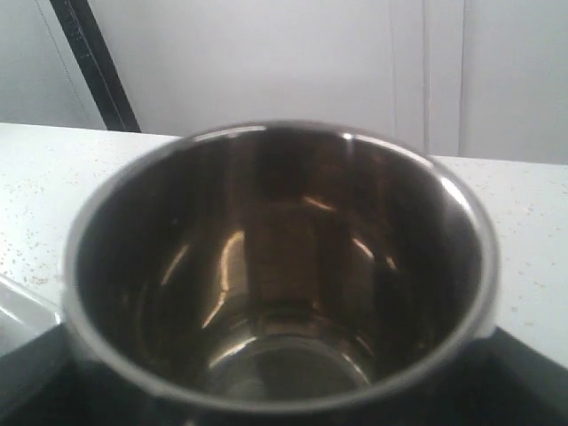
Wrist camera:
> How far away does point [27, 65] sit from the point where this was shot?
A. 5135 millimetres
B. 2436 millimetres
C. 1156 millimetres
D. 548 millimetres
C
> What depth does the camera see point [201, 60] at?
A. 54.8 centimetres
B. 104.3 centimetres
B
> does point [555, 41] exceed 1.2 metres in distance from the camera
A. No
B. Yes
A
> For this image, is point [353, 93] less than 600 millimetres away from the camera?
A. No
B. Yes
A
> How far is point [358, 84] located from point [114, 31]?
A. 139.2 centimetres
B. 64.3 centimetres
B
